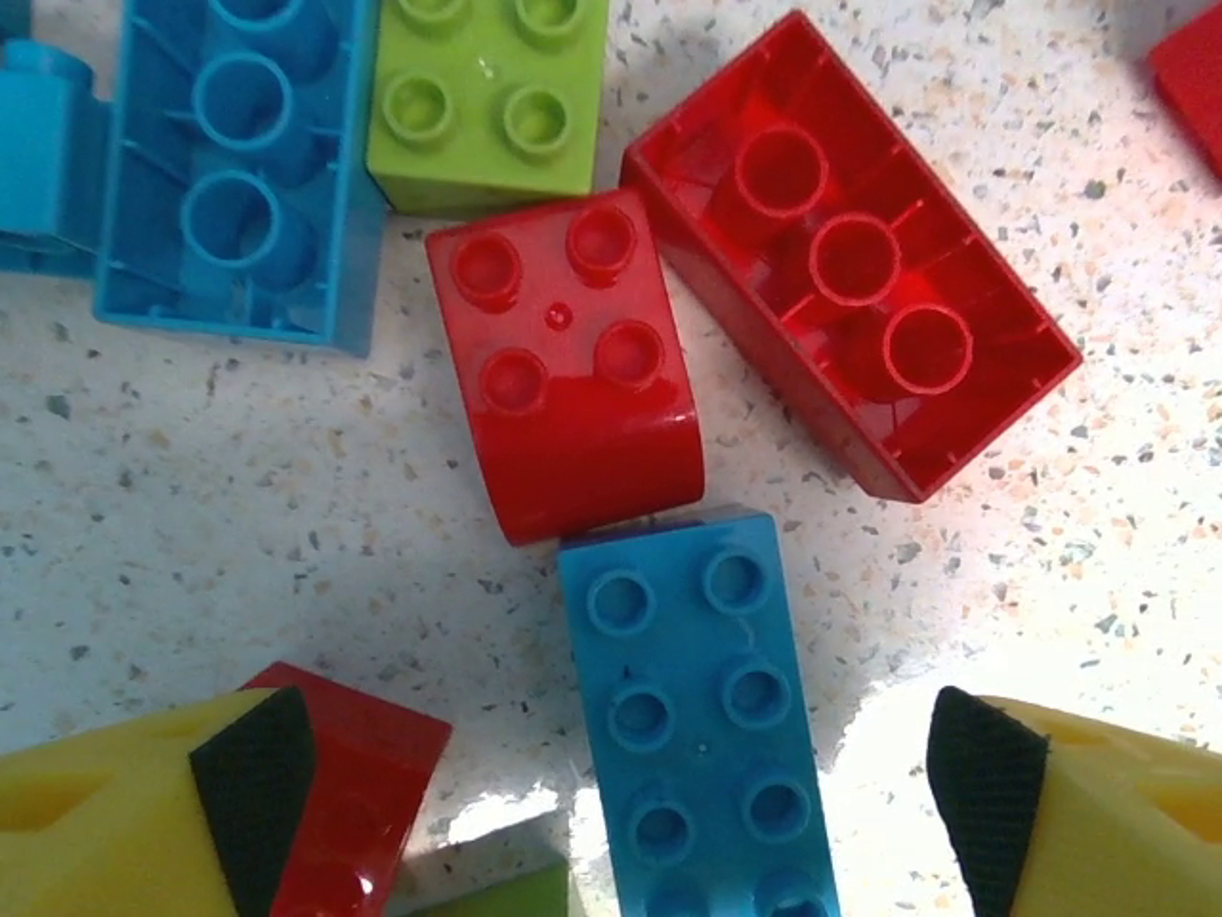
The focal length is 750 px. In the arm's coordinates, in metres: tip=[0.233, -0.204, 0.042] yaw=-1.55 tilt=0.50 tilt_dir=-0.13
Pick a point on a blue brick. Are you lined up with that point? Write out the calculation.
Blue brick: at (680, 629)
Going straight down, the gripper lands at: (615, 706)
Error right in the picture ≈ 0.009 m
Error up in the picture ≈ 0.010 m
Picture right, in the arm's axes = (cos(yaw), sin(yaw)) = (cos(-1.55), sin(-1.55)) = (0.021, -1.000)
Picture up, in the arm's axes = (-sin(yaw), cos(yaw)) = (1.000, 0.021)
Move = error right * picture right + error up * picture up = 0.009 * (0.021, -1.000) + 0.010 * (1.000, 0.021) = (0.010, -0.009) m
Target = tip + move = (0.233, -0.204) + (0.010, -0.009) = (0.243, -0.213) m
Distance to move = sqrt(0.010^2 + (-0.009)^2) = 0.013 m
Lined up (within 0.02 m)? 0.013 < 0.02, so yes
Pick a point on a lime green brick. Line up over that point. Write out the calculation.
Lime green brick: at (489, 85)
Going straight down, the gripper lands at: (615, 706)
Error right in the picture ≈ -0.017 m
Error up in the picture ≈ 0.086 m
Picture right, in the arm's axes = (cos(yaw), sin(yaw)) = (cos(-1.55), sin(-1.55)) = (0.021, -1.000)
Picture up, in the arm's axes = (-sin(yaw), cos(yaw)) = (1.000, 0.021)
Move = error right * picture right + error up * picture up = -0.017 * (0.021, -1.000) + 0.086 * (1.000, 0.021) = (0.086, 0.019) m
Target = tip + move = (0.233, -0.204) + (0.086, 0.019) = (0.319, -0.185) m
Distance to move = sqrt(0.086^2 + 0.019^2) = 0.088 m
Already lined up (within 0.02 m)? 0.088 >= 0.02, so no
